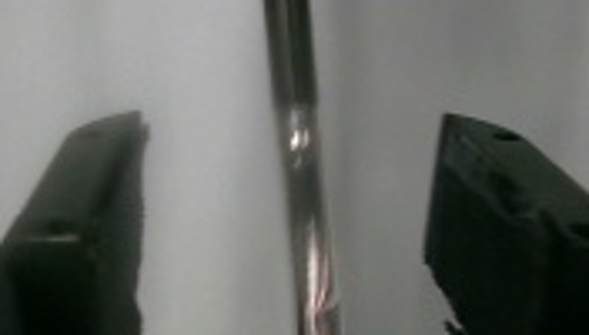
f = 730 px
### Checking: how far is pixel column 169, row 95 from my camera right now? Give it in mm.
Somewhere near 190 millimetres.

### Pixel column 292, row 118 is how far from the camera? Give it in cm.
Looks like 19.5 centimetres.

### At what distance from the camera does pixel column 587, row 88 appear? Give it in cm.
Depth: 20.7 centimetres.

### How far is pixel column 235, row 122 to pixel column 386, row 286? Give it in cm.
Straight line: 6.1 centimetres.

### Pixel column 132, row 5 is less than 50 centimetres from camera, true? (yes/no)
yes

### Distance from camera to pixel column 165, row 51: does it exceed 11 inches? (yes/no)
no

